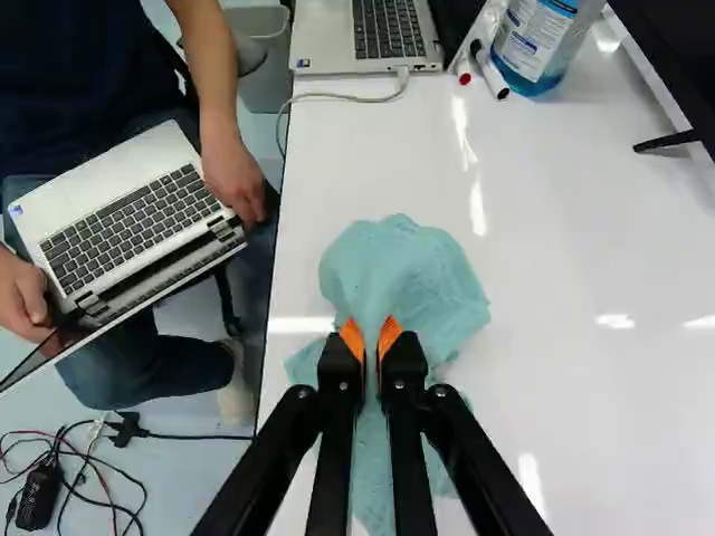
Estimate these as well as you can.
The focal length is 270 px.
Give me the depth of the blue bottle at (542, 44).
12.3in.
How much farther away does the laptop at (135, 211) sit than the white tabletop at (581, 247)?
6.4in.
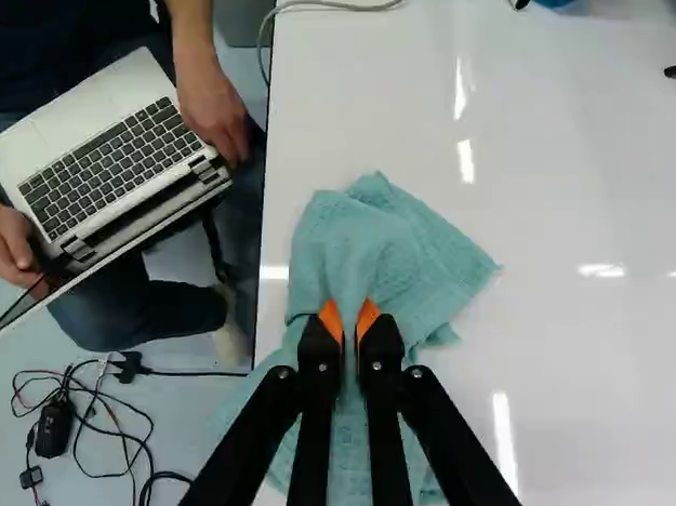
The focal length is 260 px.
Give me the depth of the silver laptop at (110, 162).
16.5in.
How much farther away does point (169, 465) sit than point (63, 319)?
17.8in.
